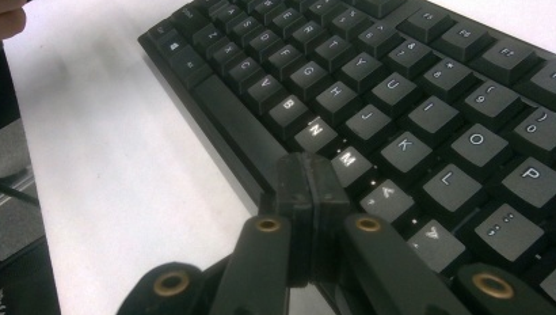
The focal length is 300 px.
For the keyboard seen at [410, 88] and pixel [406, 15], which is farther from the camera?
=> The farther one is pixel [406, 15].
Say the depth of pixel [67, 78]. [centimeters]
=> It's 21.7 centimeters away.
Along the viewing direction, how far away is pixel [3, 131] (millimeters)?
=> Looks like 1232 millimeters.
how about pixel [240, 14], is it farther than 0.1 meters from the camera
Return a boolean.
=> True
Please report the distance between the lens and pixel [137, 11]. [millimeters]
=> Pixel [137, 11] sits about 244 millimeters away.
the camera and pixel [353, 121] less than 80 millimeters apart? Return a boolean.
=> False
